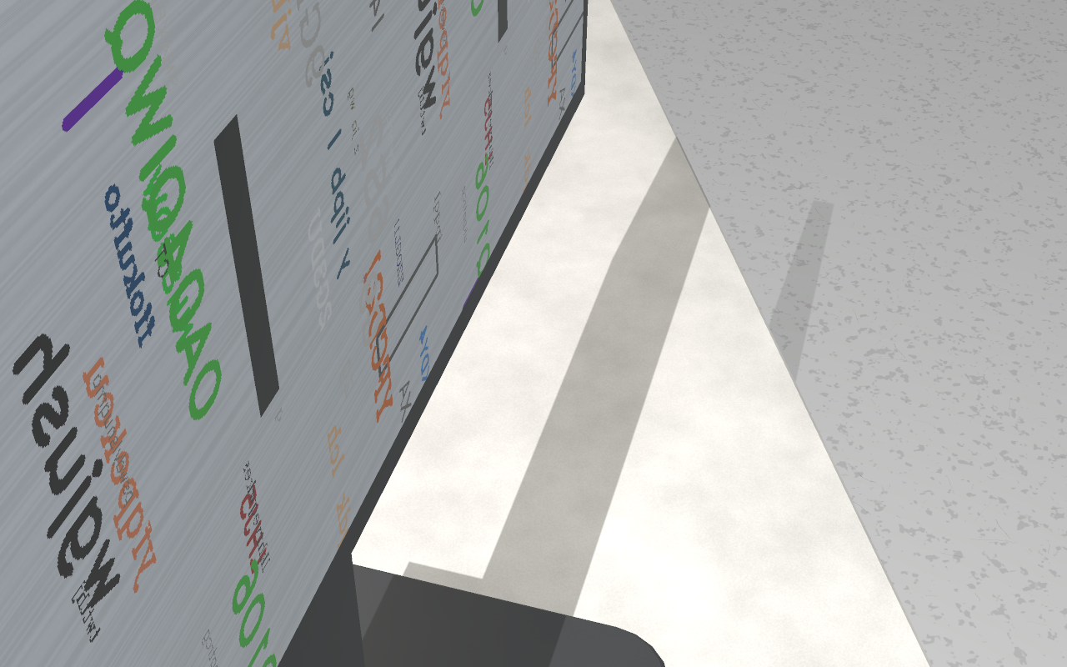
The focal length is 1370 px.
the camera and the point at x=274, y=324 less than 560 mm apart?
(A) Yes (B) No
(A) Yes
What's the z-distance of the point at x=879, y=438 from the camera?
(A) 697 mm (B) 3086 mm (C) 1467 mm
(C) 1467 mm
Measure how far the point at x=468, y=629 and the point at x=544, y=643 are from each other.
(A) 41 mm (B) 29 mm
(B) 29 mm
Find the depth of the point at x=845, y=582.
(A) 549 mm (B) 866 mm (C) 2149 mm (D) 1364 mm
(A) 549 mm
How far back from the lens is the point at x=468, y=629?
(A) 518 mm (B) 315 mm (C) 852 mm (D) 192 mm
(A) 518 mm
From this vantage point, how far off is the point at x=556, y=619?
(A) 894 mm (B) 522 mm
(B) 522 mm
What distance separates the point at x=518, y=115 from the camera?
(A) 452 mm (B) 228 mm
(A) 452 mm
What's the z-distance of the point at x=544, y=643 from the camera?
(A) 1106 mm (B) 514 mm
(B) 514 mm
